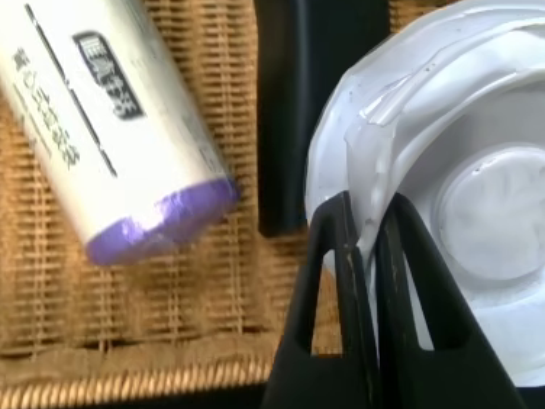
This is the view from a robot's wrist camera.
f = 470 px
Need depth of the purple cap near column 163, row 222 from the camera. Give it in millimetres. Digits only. 171
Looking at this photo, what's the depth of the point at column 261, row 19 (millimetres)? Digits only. 235
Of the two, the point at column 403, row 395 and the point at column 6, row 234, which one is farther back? point at column 6, row 234
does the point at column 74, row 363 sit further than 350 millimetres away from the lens no
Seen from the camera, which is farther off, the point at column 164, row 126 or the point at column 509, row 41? point at column 164, row 126
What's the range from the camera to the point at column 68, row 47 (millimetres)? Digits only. 173
